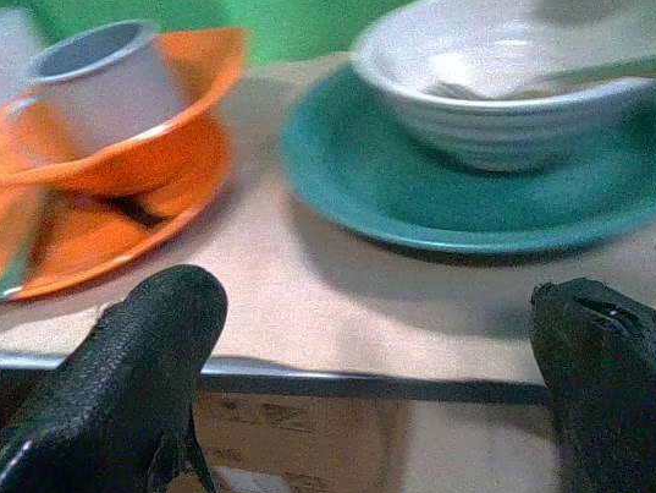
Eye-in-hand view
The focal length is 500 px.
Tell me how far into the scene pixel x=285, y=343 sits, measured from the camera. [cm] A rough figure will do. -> 21cm or so.
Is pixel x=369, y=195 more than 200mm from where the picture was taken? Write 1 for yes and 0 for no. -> 1
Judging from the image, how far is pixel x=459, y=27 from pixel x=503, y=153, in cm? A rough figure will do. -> I'd say 11cm.
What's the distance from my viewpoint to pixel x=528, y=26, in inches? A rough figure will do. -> Its depth is about 11in.
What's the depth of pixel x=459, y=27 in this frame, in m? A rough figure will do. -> About 0.28m.
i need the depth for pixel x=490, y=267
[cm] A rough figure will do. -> I'd say 22cm.
